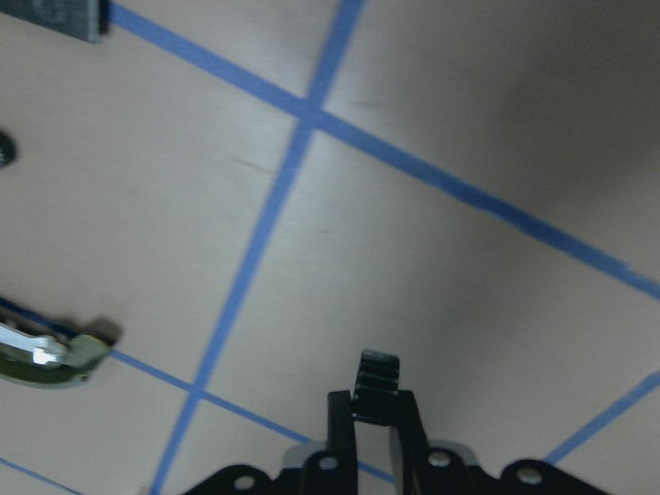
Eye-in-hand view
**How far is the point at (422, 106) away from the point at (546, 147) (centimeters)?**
Straight line: 6.3 centimeters.

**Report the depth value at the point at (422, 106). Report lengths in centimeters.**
Maybe 22.8 centimeters.

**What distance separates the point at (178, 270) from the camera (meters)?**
The depth is 0.311 meters.

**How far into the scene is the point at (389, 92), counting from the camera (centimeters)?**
Approximately 22.7 centimeters.

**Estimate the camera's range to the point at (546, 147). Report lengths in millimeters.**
Estimated at 229 millimeters.

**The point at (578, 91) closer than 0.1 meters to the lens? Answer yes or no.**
No

